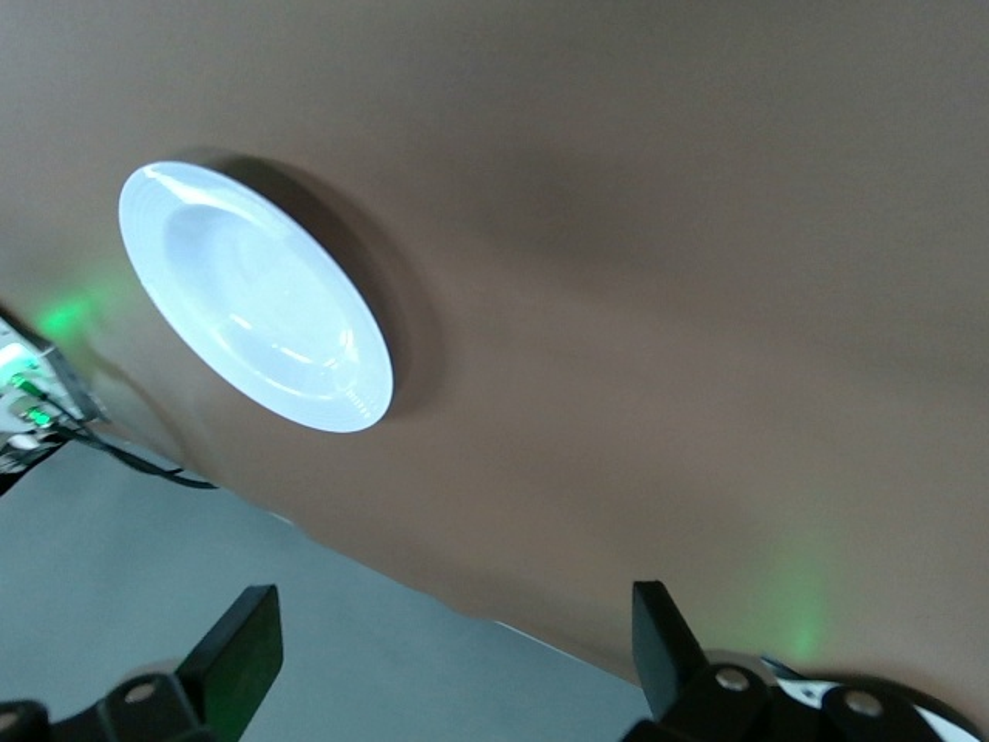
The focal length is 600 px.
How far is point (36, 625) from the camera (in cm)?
135.1
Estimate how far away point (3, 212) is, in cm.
55.5
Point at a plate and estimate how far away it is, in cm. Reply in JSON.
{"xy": [249, 303], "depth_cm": 44.5}
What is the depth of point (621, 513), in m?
0.423
